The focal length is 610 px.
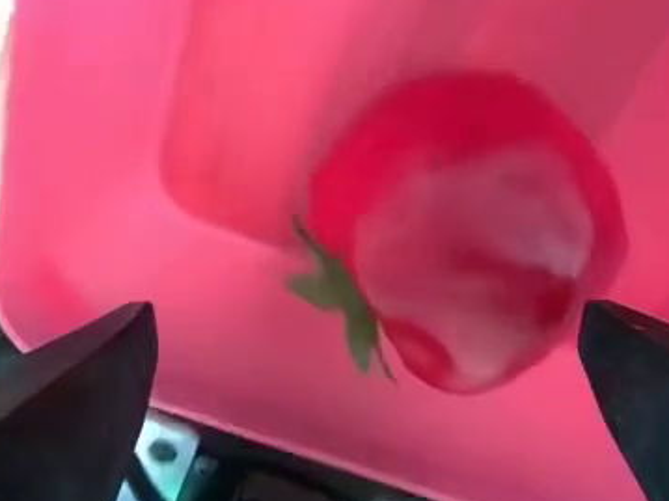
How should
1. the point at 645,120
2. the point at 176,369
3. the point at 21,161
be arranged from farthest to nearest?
1. the point at 645,120
2. the point at 176,369
3. the point at 21,161

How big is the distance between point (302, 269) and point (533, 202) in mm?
81

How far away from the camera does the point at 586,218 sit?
0.131 metres

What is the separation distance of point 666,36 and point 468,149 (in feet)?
0.213

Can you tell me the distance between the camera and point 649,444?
0.091 meters

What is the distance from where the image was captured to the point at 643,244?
17.8 cm

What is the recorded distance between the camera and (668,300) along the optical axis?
0.612 ft

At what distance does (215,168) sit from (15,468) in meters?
0.123

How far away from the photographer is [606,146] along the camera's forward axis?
16.6 cm

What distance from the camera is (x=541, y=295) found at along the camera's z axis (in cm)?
12.8

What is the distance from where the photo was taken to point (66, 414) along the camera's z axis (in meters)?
0.075

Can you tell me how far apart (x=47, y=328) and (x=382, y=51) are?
0.357 feet

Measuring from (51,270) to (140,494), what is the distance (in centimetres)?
7.3

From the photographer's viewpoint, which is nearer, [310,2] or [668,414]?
[668,414]

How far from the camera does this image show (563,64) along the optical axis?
0.156m

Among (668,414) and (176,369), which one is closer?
(668,414)

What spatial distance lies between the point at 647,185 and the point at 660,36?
40 millimetres

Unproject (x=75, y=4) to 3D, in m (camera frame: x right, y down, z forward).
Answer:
(-0.048, -0.046, 0.109)

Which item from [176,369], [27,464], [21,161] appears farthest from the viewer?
[176,369]

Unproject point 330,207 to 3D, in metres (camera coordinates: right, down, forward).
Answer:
(-0.001, -0.011, 0.157)

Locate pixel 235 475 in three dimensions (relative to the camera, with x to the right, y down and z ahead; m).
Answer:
(-0.033, 0.074, 0.201)

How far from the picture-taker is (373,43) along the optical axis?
0.158m

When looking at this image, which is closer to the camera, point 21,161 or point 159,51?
point 21,161
